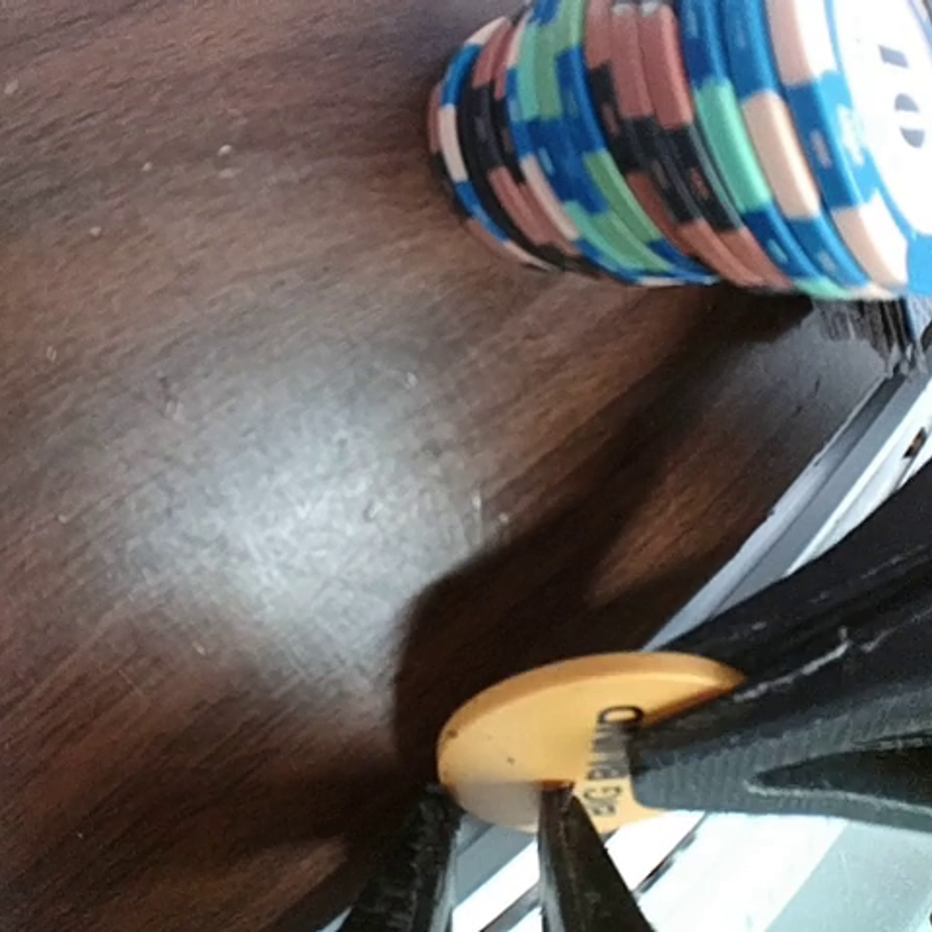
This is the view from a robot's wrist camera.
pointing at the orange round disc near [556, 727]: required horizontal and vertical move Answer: 0.7 cm to the right, 2.7 cm up
